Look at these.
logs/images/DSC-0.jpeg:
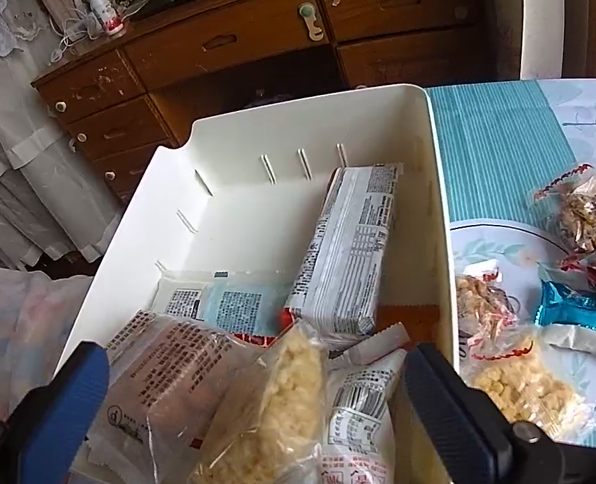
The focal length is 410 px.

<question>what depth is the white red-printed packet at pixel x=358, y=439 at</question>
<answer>18.1 cm</answer>
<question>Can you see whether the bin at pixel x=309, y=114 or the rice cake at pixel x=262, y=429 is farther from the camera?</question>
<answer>the bin</answer>
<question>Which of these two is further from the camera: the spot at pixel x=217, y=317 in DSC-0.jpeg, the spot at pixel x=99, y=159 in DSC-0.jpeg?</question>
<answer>the spot at pixel x=99, y=159 in DSC-0.jpeg</answer>
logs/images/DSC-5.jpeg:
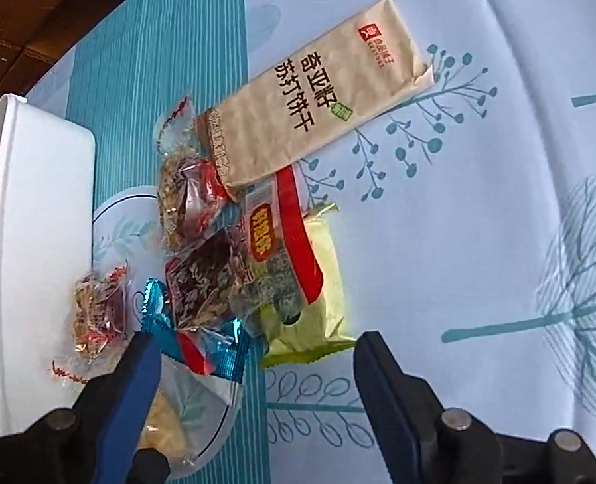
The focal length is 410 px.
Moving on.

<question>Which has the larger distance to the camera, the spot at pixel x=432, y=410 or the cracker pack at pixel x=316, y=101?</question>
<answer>the cracker pack at pixel x=316, y=101</answer>
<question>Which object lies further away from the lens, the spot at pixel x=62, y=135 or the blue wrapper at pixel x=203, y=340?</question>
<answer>the spot at pixel x=62, y=135</answer>
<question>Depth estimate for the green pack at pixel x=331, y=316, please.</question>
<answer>16.5 cm</answer>
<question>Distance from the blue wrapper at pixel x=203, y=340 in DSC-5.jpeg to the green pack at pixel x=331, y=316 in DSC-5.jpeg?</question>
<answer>6.0 cm</answer>
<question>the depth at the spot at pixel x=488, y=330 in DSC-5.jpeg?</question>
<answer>14.5 cm</answer>
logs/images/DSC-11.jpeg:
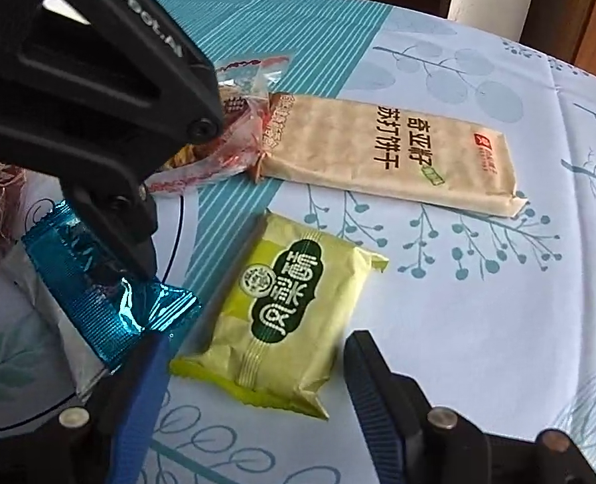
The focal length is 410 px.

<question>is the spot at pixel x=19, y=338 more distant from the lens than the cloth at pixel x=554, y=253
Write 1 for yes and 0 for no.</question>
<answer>0</answer>
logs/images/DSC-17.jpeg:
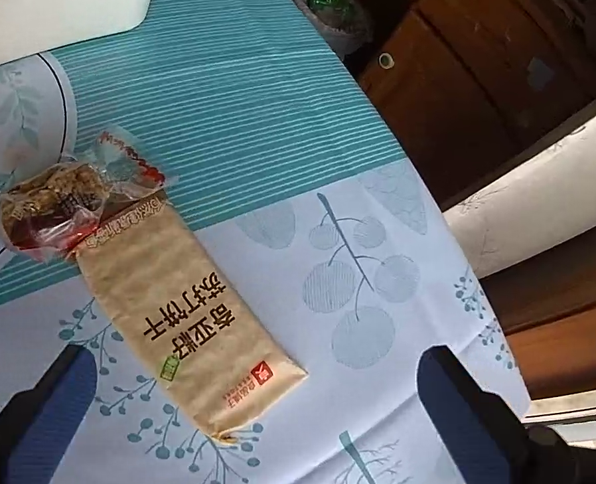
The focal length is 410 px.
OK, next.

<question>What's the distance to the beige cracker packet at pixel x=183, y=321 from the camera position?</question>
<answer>17.5 cm</answer>
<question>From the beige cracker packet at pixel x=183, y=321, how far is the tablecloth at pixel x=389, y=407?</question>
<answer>12.6 cm</answer>
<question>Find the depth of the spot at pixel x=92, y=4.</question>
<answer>19.3 cm</answer>
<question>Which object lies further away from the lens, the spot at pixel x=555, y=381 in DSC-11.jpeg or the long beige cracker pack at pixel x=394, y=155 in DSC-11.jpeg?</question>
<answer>the long beige cracker pack at pixel x=394, y=155 in DSC-11.jpeg</answer>
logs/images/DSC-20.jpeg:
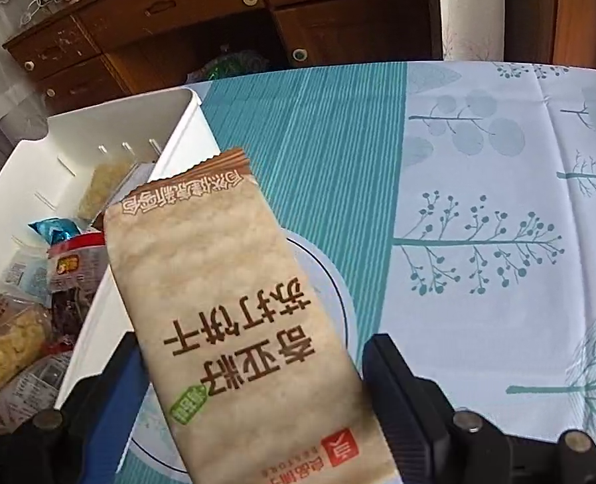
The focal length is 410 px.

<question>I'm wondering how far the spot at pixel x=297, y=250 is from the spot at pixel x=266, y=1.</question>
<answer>68.2 cm</answer>
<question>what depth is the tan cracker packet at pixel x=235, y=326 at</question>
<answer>11.5 cm</answer>
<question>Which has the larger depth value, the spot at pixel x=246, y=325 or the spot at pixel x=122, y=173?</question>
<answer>the spot at pixel x=122, y=173</answer>
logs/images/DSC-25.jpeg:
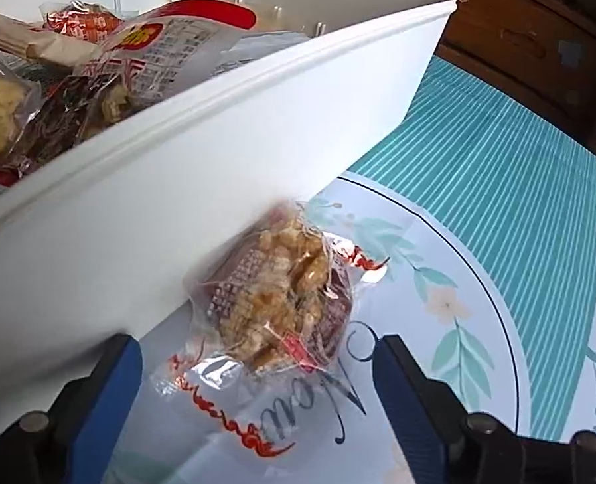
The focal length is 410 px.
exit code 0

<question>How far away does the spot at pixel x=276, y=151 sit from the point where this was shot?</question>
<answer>11.9 cm</answer>
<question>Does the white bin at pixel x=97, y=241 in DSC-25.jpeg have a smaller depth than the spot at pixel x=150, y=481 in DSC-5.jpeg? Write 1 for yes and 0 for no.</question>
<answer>1</answer>
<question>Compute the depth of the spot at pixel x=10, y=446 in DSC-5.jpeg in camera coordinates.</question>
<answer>5.9 cm</answer>
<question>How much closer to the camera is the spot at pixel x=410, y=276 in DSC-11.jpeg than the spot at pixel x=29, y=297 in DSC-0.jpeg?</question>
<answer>42.4 cm</answer>
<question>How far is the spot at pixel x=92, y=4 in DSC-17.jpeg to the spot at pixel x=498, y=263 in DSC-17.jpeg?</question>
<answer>54.2 cm</answer>
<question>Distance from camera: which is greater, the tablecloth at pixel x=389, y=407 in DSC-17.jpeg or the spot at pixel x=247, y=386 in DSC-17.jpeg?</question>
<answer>the tablecloth at pixel x=389, y=407 in DSC-17.jpeg</answer>
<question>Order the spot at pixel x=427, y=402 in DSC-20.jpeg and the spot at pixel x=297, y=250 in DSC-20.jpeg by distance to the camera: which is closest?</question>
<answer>the spot at pixel x=427, y=402 in DSC-20.jpeg</answer>
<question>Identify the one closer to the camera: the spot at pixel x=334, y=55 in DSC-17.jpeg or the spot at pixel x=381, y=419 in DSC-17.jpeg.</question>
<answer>the spot at pixel x=381, y=419 in DSC-17.jpeg</answer>
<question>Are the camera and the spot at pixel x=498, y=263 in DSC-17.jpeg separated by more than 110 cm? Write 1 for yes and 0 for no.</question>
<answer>0</answer>
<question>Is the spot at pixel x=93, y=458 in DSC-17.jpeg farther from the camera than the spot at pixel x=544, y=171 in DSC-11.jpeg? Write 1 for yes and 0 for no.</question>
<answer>0</answer>
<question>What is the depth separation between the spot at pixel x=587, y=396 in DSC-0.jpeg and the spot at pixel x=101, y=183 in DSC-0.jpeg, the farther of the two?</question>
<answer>109.1 cm</answer>
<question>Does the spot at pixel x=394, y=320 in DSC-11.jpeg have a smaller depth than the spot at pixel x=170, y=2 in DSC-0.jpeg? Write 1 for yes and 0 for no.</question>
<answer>1</answer>
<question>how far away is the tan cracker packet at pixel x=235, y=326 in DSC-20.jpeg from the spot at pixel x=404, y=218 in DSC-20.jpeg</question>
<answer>20.5 cm</answer>
